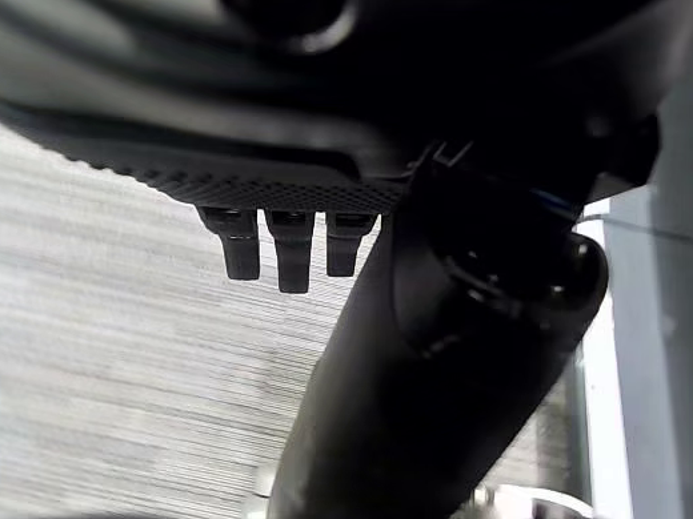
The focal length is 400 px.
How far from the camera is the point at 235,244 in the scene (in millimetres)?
126

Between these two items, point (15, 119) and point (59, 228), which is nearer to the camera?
point (15, 119)

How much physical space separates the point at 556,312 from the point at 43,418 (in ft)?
2.30

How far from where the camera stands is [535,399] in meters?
0.08

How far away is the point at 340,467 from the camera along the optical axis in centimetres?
9.9

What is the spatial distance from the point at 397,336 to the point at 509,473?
0.64 meters

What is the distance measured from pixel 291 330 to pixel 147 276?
0.25 m

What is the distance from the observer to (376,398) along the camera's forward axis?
88 mm

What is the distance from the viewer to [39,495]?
515 millimetres

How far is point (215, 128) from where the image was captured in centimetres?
6.2

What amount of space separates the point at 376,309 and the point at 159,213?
2.279ft

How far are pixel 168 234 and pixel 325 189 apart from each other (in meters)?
0.67

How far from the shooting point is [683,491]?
1.529 feet

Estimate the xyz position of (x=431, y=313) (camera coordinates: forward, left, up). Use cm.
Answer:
(7.5, -1.6, -1.0)

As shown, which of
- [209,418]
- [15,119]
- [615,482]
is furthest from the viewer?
[209,418]

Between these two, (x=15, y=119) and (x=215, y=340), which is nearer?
(x=15, y=119)

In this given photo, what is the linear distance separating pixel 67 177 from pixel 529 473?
891mm

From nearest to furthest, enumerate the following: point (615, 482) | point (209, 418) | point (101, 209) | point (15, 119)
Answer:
point (15, 119) < point (615, 482) < point (209, 418) < point (101, 209)

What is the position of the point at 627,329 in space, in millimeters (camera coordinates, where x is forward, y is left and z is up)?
(537, -365, -92)

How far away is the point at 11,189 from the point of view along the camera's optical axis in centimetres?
68.0

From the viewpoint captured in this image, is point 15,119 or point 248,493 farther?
point 248,493

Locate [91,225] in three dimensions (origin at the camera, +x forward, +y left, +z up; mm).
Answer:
(669, 426, 56)

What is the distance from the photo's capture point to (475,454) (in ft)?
0.28
